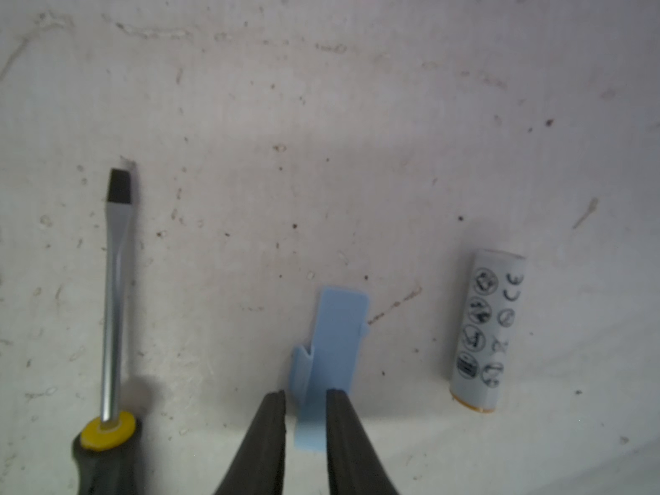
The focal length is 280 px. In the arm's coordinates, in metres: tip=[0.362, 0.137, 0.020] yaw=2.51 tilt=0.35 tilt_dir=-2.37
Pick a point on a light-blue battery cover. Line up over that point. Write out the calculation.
Light-blue battery cover: pixel (337, 332)
Going straight down, the gripper lands at: (303, 398)
Error right in the picture ≈ 0.011 m
Error up in the picture ≈ 0.022 m
Picture right, in the arm's axes = (cos(yaw), sin(yaw)) = (cos(2.51), sin(2.51)) = (-0.807, 0.590)
Picture up, in the arm's axes = (-sin(yaw), cos(yaw)) = (-0.590, -0.807)
Move = error right * picture right + error up * picture up = 0.011 * (-0.807, 0.590) + 0.022 * (-0.590, -0.807) = (-0.022, -0.011) m
New position = tip + move = (0.362, 0.137) + (-0.022, -0.011) = (0.340, 0.126) m
Distance to move = sqrt((-0.022)^2 + (-0.011)^2) = 0.025 m
Lined up to begin with (within 0.02 m)? 0.025 >= 0.02, so no
